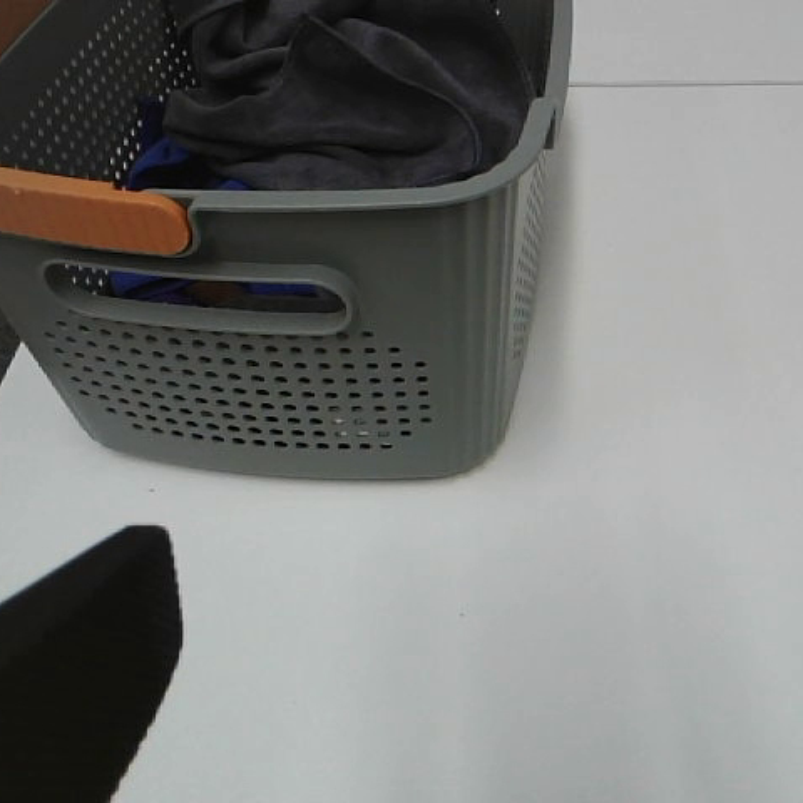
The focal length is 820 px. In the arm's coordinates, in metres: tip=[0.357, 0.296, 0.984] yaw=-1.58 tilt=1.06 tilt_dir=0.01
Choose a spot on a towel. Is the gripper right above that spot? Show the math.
Towel: pixel (360, 101)
Spot straight below the gripper: below the picture
Offset right in the picture: about -0.085 m
Offset up in the picture: about 0.372 m
Picture right, in the arm's axes = (cos(yaw), sin(yaw)) = (cos(-1.58), sin(-1.58)) = (-0.009, -1.000)
Picture up, in the arm's axes = (-sin(yaw), cos(yaw)) = (1.000, -0.009)
Move = offset right * picture right + offset up * picture up = -0.085 * (-0.009, -1.000) + 0.372 * (1.000, -0.009) = (0.373, 0.082) m
New position = tip + move = (0.357, 0.296) + (0.373, 0.082) = (0.730, 0.378) m
Length of the move = sqrt(0.373^2 + 0.082^2) = 0.382 m
Lined up (within 0.02 m)? 0.382 >= 0.02, so no
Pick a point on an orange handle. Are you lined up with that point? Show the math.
Orange handle: pixel (76, 211)
Spot straight below the gripper: below the picture
Offset right in the picture: about -0.147 m
Offset up in the picture: about 0.170 m
Picture right, in the arm's axes = (cos(yaw), sin(yaw)) = (cos(-1.58), sin(-1.58)) = (-0.009, -1.000)
Picture up, in the arm's axes = (-sin(yaw), cos(yaw)) = (1.000, -0.009)
Move = offset right * picture right + offset up * picture up = -0.147 * (-0.009, -1.000) + 0.170 * (1.000, -0.009) = (0.171, 0.145) m
New position = tip + move = (0.357, 0.296) + (0.171, 0.145) = (0.528, 0.441) m
Length of the move = sqrt(0.171^2 + 0.145^2) = 0.224 m
Lined up (within 0.02 m)? 0.224 >= 0.02, so no
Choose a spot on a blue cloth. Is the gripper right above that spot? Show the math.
Blue cloth: pixel (168, 166)
Spot straight below the gripper: below the picture
Offset right in the picture: about -0.199 m
Offset up in the picture: about 0.350 m
Picture right, in the arm's axes = (cos(yaw), sin(yaw)) = (cos(-1.58), sin(-1.58)) = (-0.009, -1.000)
Picture up, in the arm's axes = (-sin(yaw), cos(yaw)) = (1.000, -0.009)
Move = offset right * picture right + offset up * picture up = -0.199 * (-0.009, -1.000) + 0.350 * (1.000, -0.009) = (0.352, 0.196) m
New position = tip + move = (0.357, 0.296) + (0.352, 0.196) = (0.709, 0.492) m
Length of the move = sqrt(0.352^2 + 0.196^2) = 0.403 m
Lined up (within 0.02 m)? 0.403 >= 0.02, so no
